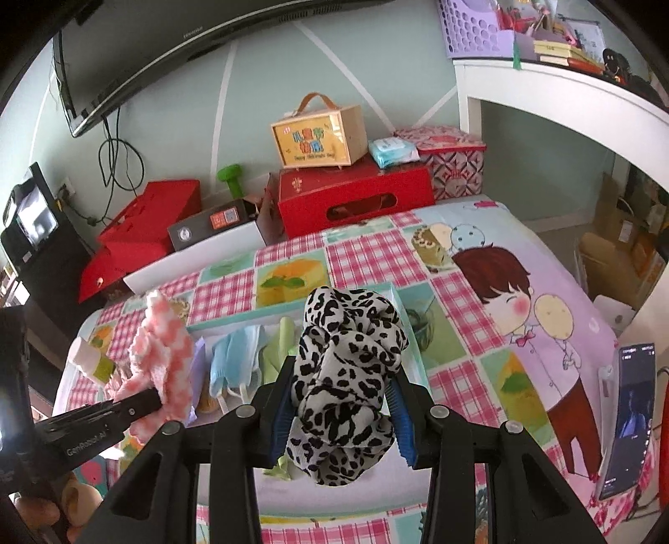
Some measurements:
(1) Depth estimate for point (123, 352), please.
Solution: around 0.35 m
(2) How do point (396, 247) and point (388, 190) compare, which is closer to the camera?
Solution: point (396, 247)
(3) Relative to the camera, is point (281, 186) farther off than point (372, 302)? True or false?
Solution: true
